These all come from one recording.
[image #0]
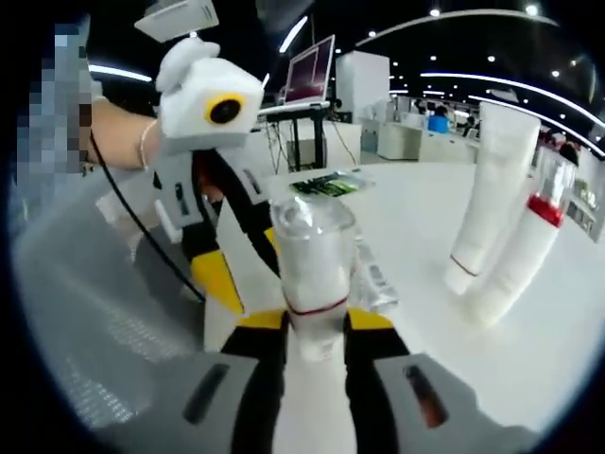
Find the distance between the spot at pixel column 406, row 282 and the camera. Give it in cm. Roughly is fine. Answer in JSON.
{"estimate_cm": 19}
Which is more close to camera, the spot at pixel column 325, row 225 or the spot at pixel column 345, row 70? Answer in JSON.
{"estimate": "spot at pixel column 325, row 225"}
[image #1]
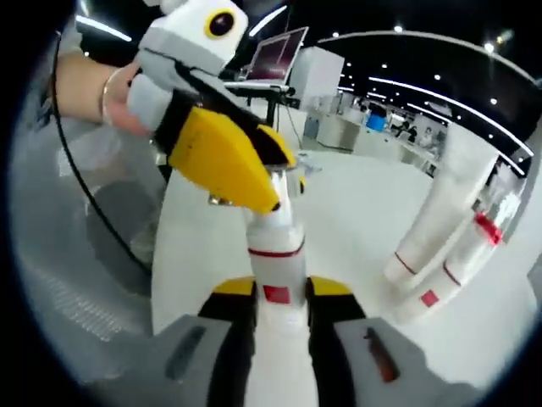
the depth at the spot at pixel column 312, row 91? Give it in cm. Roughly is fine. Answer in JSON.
{"estimate_cm": 365}
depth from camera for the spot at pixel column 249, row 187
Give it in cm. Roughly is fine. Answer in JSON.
{"estimate_cm": 6}
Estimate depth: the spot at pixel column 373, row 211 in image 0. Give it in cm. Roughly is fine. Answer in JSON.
{"estimate_cm": 32}
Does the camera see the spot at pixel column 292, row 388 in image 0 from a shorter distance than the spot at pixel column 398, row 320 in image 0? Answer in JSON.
{"estimate": true}
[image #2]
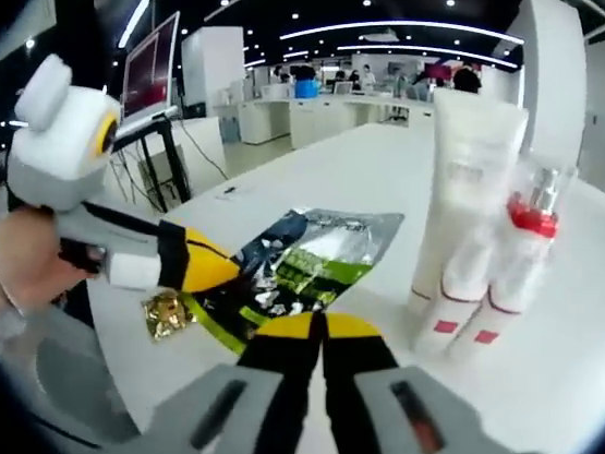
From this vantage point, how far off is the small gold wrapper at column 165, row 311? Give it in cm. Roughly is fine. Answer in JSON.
{"estimate_cm": 21}
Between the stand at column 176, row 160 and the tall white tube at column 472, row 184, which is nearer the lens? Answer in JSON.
{"estimate": "tall white tube"}
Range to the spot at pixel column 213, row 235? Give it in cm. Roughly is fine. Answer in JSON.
{"estimate_cm": 32}
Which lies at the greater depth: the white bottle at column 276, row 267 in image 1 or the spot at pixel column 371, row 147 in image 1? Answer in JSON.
{"estimate": "spot at pixel column 371, row 147 in image 1"}
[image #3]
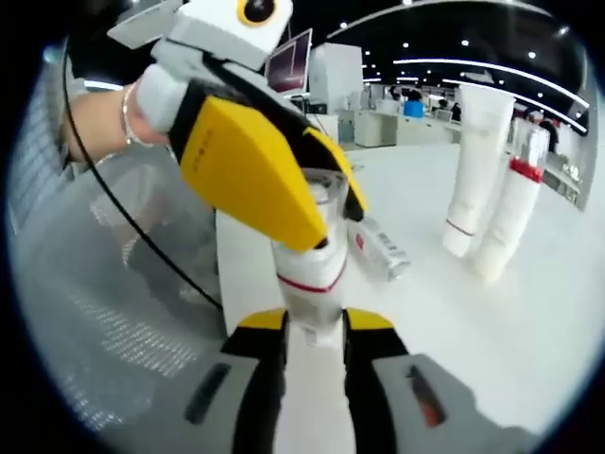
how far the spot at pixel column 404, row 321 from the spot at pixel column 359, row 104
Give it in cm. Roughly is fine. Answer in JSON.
{"estimate_cm": 416}
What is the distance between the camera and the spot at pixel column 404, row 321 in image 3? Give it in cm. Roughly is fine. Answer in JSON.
{"estimate_cm": 14}
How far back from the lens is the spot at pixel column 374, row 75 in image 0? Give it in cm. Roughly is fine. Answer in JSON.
{"estimate_cm": 331}
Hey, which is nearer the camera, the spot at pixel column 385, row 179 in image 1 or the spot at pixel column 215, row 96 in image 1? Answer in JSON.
{"estimate": "spot at pixel column 215, row 96 in image 1"}
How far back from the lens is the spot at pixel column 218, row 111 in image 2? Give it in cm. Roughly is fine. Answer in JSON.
{"estimate_cm": 364}
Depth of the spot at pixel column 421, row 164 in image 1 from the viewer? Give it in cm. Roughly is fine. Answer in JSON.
{"estimate_cm": 263}
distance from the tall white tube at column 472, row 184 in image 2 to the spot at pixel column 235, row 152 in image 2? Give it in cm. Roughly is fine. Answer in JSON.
{"estimate_cm": 359}
